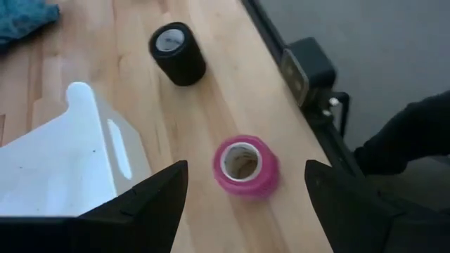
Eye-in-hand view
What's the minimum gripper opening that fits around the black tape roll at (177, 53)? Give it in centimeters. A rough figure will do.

That'd be about 5 cm.

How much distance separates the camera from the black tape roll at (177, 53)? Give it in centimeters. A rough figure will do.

I'd estimate 22 cm.

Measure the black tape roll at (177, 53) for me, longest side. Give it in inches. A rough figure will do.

I make the black tape roll at (177, 53) about 3 in.

